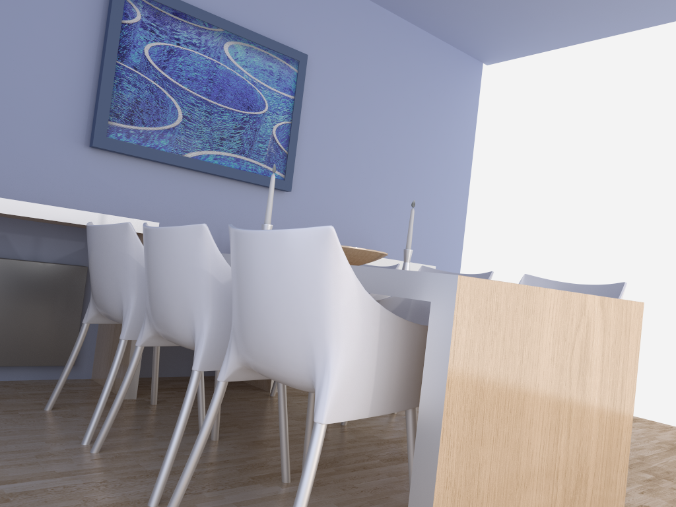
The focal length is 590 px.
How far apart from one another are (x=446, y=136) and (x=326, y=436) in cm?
310

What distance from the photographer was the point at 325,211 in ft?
13.3

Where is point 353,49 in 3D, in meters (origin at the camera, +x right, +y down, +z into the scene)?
(0.11, -1.44, 4.15)

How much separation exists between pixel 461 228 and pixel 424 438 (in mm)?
3886

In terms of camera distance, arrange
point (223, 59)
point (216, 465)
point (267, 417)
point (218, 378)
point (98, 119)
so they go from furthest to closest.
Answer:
point (223, 59) > point (98, 119) > point (267, 417) > point (216, 465) > point (218, 378)

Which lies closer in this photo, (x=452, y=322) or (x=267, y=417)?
(x=452, y=322)

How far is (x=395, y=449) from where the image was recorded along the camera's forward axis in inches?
95.4

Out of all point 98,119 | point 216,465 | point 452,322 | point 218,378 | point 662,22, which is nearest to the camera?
point 452,322

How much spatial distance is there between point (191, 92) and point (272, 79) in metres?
0.57

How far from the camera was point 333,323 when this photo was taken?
1.29m

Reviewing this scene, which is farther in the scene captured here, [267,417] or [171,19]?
[171,19]

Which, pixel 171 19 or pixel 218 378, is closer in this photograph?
pixel 218 378

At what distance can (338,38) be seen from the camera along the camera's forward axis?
13.3 feet

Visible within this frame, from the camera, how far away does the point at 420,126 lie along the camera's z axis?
465 centimetres

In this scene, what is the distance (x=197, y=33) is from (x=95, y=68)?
2.00 feet

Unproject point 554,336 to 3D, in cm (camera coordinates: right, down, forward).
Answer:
(58, 22, 158)

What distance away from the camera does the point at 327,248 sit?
1273 mm

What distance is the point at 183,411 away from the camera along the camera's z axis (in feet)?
5.49

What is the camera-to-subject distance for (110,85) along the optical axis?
3000 millimetres

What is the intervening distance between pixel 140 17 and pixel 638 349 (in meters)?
2.81

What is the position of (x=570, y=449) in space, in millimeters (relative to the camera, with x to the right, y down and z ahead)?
(661, 558, 1663)

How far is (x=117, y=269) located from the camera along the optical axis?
2173 mm

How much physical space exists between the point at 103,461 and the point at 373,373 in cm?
108
